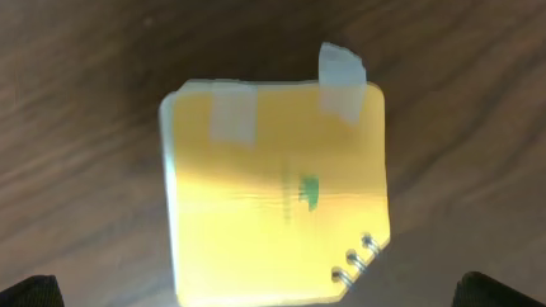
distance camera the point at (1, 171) Looks like 16.4 cm.
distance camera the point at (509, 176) Looks like 17.6 cm.
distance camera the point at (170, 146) Looks like 15.0 cm.
